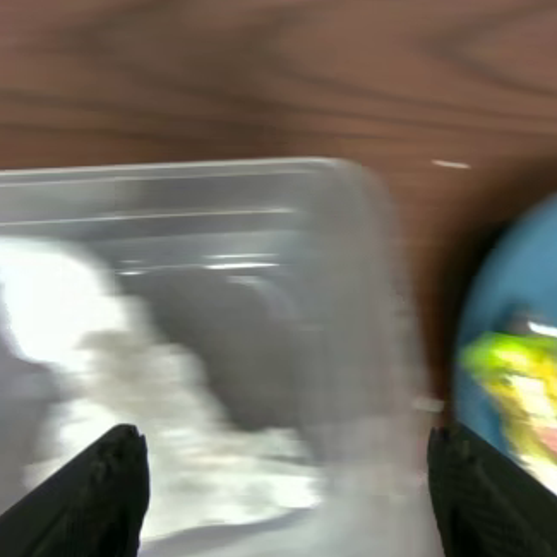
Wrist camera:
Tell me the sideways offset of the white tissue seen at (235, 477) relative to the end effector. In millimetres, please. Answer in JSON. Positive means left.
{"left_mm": 17}
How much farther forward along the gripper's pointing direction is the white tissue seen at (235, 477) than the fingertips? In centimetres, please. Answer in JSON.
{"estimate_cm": 8}
